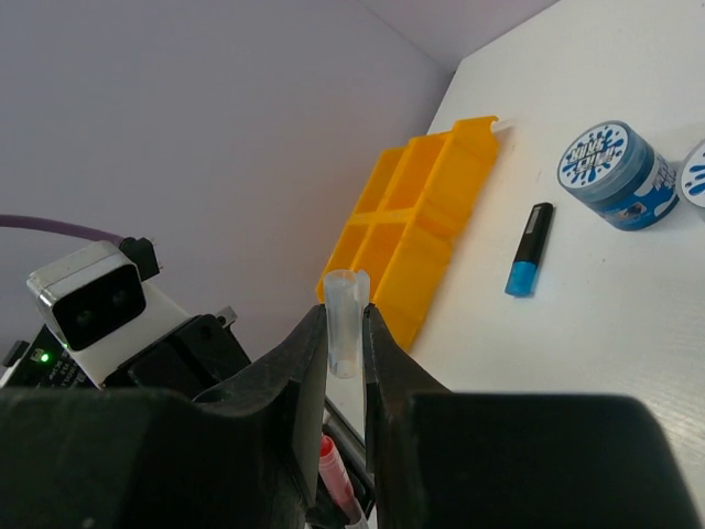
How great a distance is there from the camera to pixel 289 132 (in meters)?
0.811

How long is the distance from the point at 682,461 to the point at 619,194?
186 millimetres

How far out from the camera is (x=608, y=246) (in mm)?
375

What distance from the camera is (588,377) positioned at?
0.336 m

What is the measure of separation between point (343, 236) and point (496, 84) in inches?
14.00

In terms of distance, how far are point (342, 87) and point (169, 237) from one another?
1.416 ft

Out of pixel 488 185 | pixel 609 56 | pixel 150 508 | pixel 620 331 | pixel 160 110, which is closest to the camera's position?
pixel 150 508

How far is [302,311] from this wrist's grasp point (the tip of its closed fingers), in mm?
703

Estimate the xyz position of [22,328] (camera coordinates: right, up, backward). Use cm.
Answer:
(-51.9, -10.3, -65.3)

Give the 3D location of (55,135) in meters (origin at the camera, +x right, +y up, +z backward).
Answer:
(-0.482, 0.199, -0.672)

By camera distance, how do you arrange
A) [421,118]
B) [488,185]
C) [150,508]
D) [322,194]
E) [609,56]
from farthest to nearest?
[421,118] > [322,194] > [488,185] > [609,56] > [150,508]

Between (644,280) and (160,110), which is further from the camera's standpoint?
(160,110)

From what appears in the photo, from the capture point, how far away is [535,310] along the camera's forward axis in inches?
16.26

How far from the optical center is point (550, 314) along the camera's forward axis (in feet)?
1.301

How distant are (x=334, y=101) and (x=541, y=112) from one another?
1.385 feet

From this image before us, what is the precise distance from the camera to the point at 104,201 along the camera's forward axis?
0.702 metres

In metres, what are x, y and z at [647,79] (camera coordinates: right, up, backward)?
(0.283, 0.180, -0.424)

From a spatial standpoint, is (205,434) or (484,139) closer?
(205,434)

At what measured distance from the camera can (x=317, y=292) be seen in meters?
0.753

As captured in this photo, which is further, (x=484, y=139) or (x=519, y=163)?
(x=484, y=139)

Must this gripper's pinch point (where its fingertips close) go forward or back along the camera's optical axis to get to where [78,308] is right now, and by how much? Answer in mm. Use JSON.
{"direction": "forward", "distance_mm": 51}

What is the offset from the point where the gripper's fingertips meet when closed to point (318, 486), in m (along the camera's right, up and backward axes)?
(-0.013, -0.077, -0.034)

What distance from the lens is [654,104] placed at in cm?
40.2

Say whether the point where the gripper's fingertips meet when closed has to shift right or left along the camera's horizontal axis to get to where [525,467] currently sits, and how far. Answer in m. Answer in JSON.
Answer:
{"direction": "right", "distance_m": 0.018}

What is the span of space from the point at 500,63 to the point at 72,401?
0.808m

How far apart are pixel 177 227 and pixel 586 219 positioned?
0.631 meters

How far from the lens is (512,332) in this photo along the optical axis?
0.426 metres
